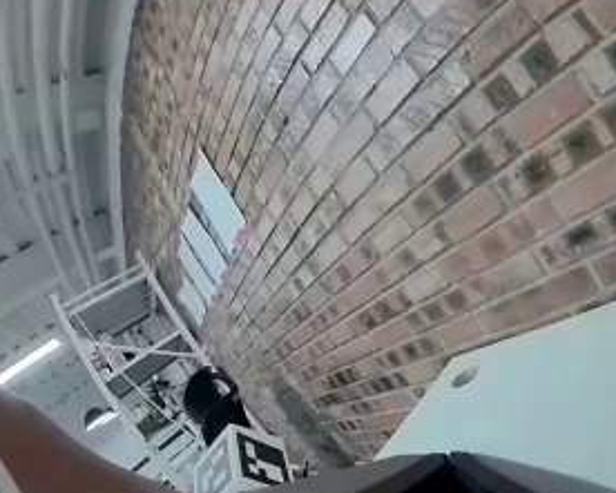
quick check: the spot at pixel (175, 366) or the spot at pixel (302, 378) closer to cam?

spot at pixel (302, 378)

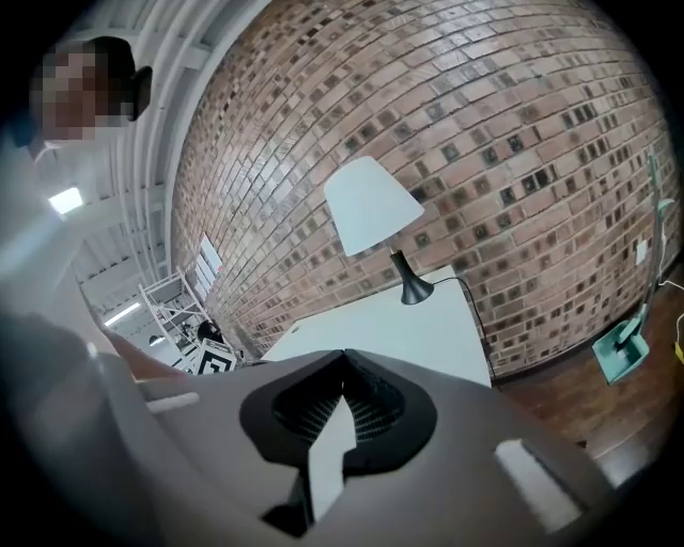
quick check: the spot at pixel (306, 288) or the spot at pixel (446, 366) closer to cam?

spot at pixel (446, 366)

